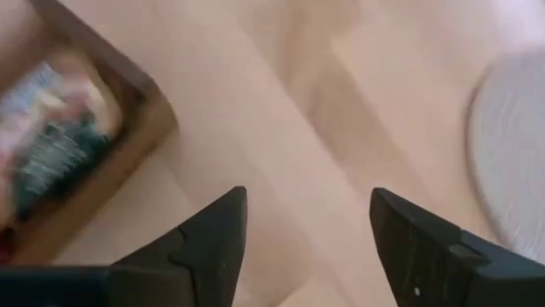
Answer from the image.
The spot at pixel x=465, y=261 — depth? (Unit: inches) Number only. 2.4
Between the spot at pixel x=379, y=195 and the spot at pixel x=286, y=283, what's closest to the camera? spot at pixel x=379, y=195
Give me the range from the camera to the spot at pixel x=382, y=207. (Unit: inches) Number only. 3.7
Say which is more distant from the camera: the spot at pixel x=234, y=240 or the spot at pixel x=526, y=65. spot at pixel x=526, y=65
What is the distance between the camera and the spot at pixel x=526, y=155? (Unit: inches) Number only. 9.3
